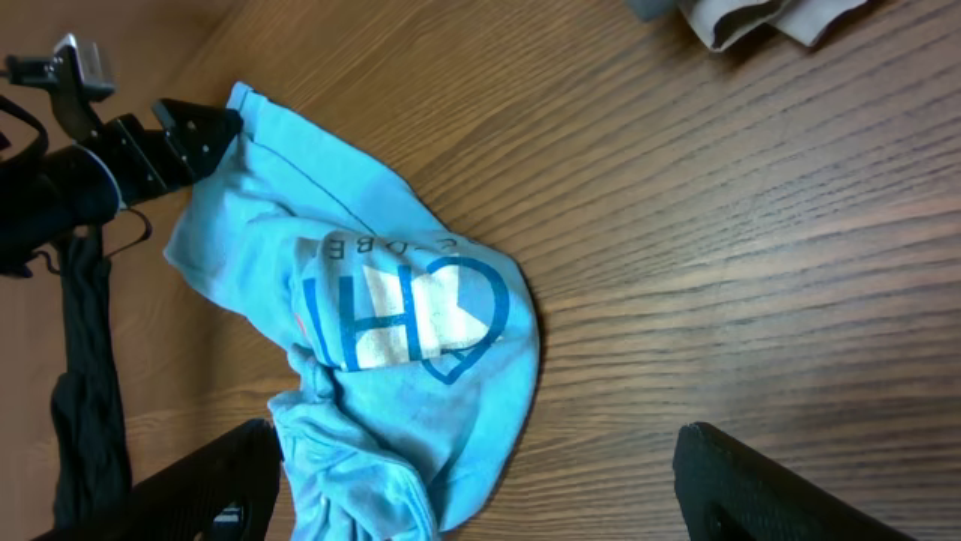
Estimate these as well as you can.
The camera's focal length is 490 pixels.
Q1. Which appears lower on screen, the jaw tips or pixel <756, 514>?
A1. In the photo, pixel <756, 514> appears lower than the jaw tips.

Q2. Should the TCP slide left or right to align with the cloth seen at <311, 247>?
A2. Relative to the end effector, the cloth seen at <311, 247> falls on the left.

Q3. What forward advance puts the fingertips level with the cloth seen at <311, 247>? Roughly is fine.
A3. Measured along the approach axis, the fingertips are short of the cloth seen at <311, 247> by 19 cm.

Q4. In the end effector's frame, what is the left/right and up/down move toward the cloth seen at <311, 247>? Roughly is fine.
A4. To line the gripper up with the cloth seen at <311, 247> in its own frame, it should move 10 cm to the left and 4 cm down.

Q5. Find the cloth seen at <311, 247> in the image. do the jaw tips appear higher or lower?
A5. The jaw tips are lower in the image.

